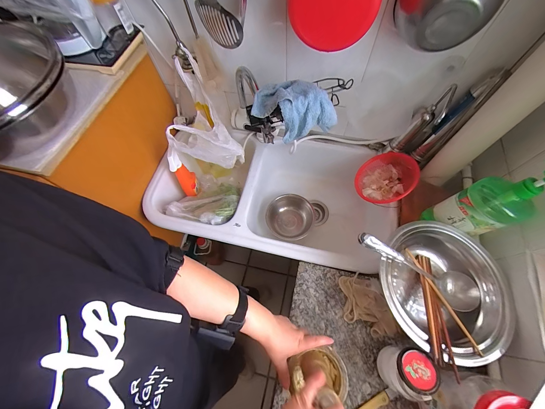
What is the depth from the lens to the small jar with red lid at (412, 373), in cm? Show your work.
Edge pixels: (378, 373), (439, 373)
Physical size across the line of sight ≈ 12.0 cm
Size in pixels = 439 - 378 = 61 px
Focal length ≈ 230 px
Distance = focal length * physical size / size in pixels = 230 * 12.0 / 61 = 45.2 cm
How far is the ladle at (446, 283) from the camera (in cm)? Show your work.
Edge pixels: (363, 232), (473, 310)
Physical size across the line of sight ≈ 29.2 cm
Size in pixels = sqrt((473 - 363)^2 + (310 - 232)^2) = 135 px
Distance = focal length * physical size / size in pixels = 230 * 29.2 / 135 = 49.7 cm
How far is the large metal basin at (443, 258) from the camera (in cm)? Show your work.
Edge pixels: (457, 229), (457, 366)
Physical size across the line of sight ≈ 30.4 cm
Size in pixels = 366 - 229 = 137 px
Distance = focal length * physical size / size in pixels = 230 * 30.4 / 137 = 51.0 cm
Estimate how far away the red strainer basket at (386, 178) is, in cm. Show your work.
Edge pixels: (354, 178), (419, 178)
Physical size across the line of sight ≈ 19.6 cm
Size in pixels = 419 - 354 = 65 px
Distance = focal length * physical size / size in pixels = 230 * 19.6 / 65 = 69.4 cm
